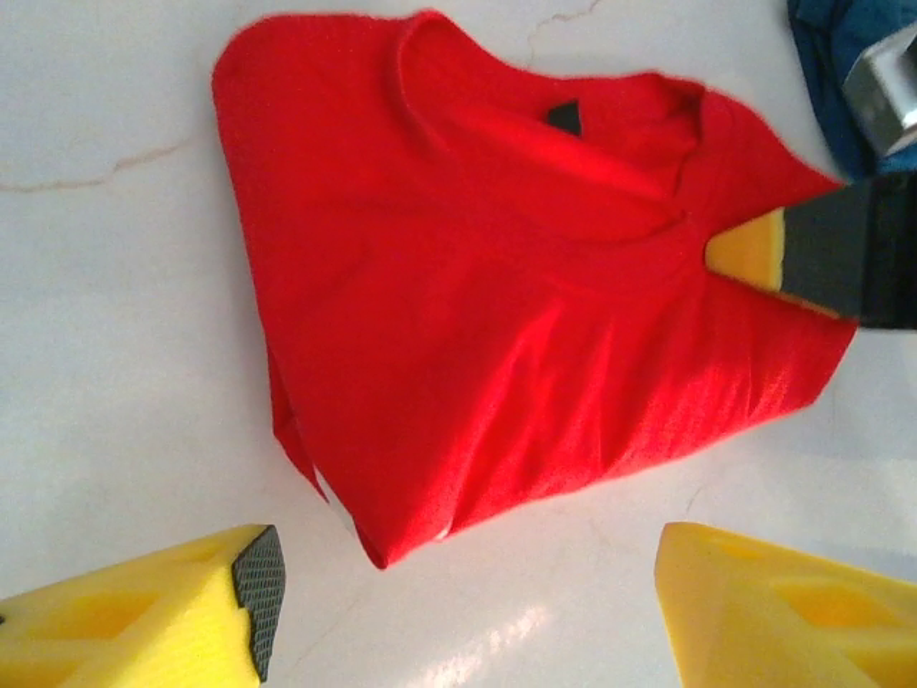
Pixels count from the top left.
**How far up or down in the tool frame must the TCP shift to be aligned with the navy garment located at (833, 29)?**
up 99 mm

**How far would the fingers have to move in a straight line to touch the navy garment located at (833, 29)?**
430 mm

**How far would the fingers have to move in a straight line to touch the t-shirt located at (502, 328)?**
107 mm

